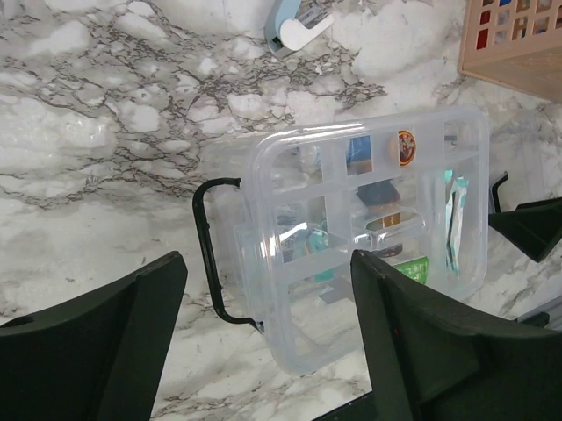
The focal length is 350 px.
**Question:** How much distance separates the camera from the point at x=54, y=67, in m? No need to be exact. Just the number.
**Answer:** 0.24

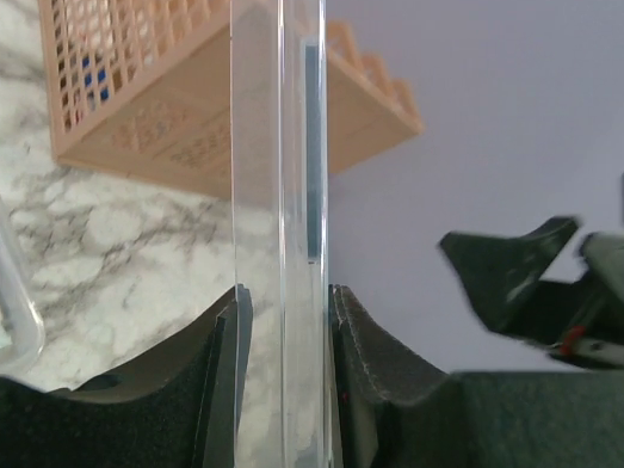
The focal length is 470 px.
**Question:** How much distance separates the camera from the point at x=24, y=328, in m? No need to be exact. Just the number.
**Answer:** 0.38

